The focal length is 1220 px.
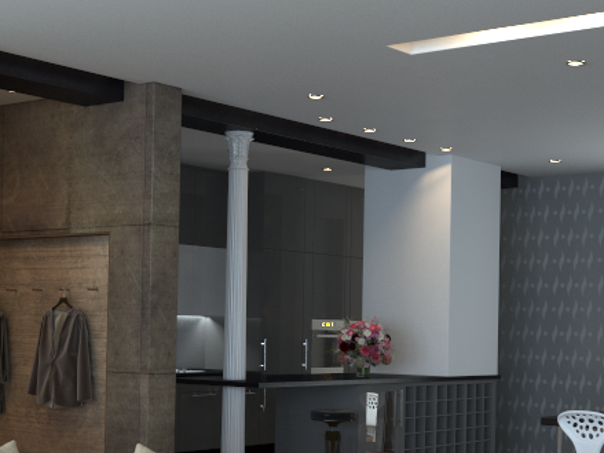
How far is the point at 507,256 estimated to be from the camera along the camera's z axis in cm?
1299

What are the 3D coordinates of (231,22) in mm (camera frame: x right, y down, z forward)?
(-381, -1102, 6732)

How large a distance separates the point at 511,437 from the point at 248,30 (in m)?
7.19

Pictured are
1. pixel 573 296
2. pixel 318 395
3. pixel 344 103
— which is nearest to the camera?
pixel 344 103

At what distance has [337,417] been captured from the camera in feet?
31.4

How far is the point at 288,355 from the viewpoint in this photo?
42.5ft

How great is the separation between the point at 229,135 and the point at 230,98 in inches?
33.5

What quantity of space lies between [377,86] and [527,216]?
16.3 feet

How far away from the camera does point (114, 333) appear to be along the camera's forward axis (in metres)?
8.42

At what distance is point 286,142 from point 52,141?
2.10m

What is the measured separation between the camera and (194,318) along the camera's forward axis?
13.0 m

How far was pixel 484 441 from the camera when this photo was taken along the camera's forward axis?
39.2 ft

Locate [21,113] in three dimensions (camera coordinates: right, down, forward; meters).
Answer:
(-2.09, -0.84, 9.21)

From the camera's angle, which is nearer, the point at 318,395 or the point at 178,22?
the point at 178,22

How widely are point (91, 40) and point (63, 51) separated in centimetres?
37

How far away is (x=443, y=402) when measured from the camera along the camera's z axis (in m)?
11.3

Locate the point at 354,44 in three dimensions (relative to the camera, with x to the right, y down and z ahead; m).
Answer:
(0.30, -1.05, 7.18)

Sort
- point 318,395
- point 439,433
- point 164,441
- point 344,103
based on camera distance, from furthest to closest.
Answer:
point 439,433, point 318,395, point 344,103, point 164,441

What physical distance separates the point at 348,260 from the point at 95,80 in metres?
6.04

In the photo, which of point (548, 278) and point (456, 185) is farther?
point (548, 278)

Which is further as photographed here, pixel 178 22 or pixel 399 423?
pixel 399 423

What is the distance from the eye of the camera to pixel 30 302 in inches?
360

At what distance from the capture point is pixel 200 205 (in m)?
12.6
